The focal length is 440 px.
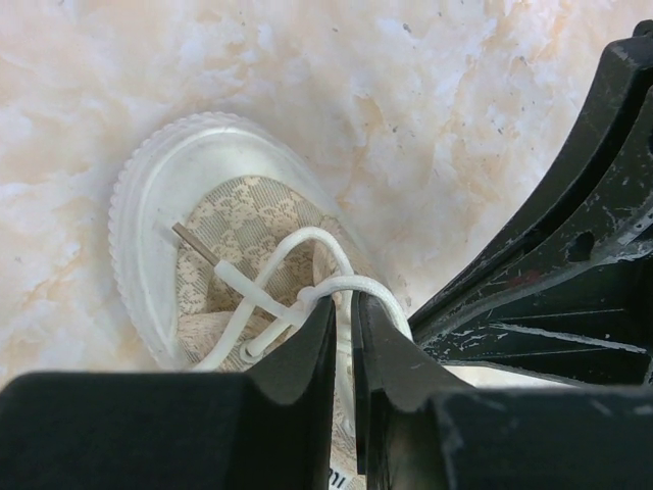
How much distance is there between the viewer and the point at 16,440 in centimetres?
3.2

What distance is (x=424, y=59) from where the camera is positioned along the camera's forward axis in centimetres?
25.1

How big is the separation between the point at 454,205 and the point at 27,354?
0.220 metres

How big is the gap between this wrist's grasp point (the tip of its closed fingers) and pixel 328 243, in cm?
2.5

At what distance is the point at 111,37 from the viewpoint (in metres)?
0.200

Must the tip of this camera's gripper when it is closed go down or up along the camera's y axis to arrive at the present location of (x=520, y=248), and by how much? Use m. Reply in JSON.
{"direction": "up", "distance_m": 0.018}

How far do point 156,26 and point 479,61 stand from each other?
18.1 centimetres

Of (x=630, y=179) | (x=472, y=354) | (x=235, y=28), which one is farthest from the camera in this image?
(x=235, y=28)

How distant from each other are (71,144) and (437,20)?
20.5 cm

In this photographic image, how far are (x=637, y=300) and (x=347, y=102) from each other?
0.164 metres

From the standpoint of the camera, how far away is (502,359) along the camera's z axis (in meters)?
0.157

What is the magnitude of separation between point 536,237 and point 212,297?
4.45 inches

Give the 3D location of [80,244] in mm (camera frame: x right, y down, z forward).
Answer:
(-105, 0, 193)

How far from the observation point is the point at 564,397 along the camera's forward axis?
0.032 m

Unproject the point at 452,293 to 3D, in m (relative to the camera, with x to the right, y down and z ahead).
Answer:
(0.044, 0.017, 0.153)

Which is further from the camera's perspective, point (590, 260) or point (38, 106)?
point (38, 106)

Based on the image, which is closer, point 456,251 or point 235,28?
point 235,28

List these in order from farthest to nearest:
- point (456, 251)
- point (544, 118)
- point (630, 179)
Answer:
point (544, 118), point (456, 251), point (630, 179)

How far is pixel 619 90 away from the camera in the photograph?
10.8 cm

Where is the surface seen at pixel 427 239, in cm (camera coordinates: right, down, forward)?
(5.7, -0.3, 24.7)

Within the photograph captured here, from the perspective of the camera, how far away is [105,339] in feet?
0.638

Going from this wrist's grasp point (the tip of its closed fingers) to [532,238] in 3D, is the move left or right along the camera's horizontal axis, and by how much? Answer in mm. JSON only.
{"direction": "right", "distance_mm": 57}

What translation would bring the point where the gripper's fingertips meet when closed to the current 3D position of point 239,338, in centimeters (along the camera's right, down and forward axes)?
(-4.0, 1.5, 1.5)

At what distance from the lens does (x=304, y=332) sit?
10.6 centimetres

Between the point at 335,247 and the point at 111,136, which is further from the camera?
the point at 111,136

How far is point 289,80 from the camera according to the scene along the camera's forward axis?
0.739 ft

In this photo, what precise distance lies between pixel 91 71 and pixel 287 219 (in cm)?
11.1
